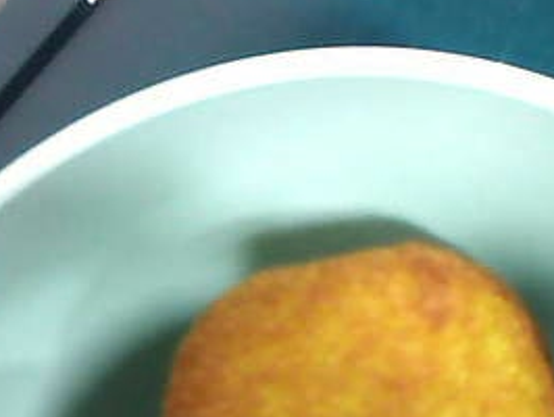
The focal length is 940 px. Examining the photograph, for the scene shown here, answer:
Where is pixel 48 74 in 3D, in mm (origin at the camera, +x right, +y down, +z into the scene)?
(-39, -23, 170)

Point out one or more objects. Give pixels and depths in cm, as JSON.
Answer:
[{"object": "teal-green bowl", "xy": [21, 276], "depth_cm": 11.6}]

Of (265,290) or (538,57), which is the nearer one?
(265,290)

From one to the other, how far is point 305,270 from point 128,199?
0.078ft

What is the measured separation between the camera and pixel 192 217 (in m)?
0.131

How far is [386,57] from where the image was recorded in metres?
0.107

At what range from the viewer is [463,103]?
0.110m

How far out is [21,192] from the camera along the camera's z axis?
10.3 centimetres

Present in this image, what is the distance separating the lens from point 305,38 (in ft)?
0.554

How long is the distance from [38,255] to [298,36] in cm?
7.2

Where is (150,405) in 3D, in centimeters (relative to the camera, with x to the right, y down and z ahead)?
(-1.9, 3.0, 14.7)

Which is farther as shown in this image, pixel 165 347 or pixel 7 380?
pixel 165 347

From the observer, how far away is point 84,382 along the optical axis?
13.7 cm

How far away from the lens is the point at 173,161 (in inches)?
4.58

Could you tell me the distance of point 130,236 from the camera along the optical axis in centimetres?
12.7

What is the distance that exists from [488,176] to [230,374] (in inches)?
1.64
